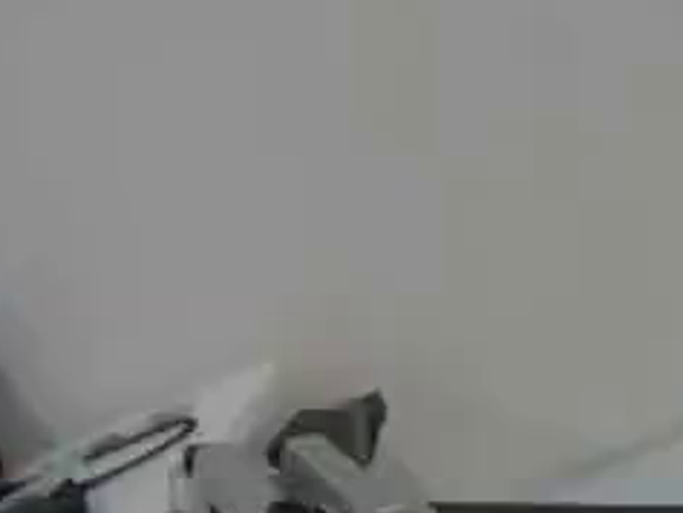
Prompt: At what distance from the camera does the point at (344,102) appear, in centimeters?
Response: 72cm

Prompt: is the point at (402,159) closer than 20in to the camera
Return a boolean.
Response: false

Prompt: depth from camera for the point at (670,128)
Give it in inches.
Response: 26in

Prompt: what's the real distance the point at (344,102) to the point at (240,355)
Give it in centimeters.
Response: 23cm

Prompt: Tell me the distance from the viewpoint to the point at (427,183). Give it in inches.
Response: 28in

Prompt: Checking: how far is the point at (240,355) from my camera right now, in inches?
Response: 32in

